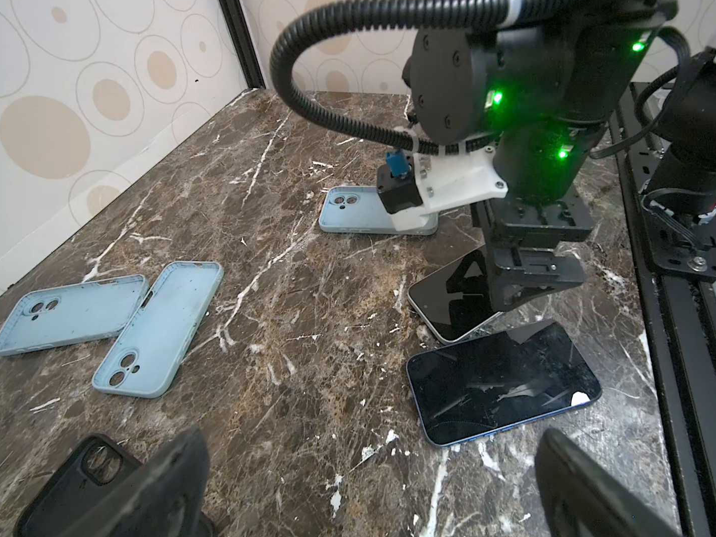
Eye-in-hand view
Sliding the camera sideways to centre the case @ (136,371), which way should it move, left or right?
left
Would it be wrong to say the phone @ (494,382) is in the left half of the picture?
yes
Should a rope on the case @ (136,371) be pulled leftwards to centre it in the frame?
no
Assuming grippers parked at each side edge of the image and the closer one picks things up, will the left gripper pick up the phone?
no
